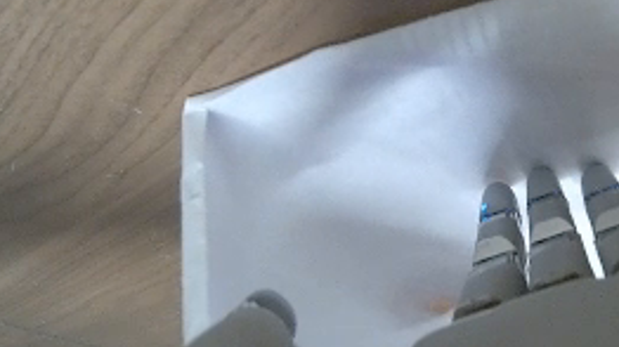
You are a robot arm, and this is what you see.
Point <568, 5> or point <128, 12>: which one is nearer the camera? point <568, 5>
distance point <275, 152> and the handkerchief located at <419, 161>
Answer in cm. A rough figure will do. 5
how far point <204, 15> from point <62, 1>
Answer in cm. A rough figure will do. 5
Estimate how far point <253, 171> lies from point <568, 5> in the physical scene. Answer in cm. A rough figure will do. 12
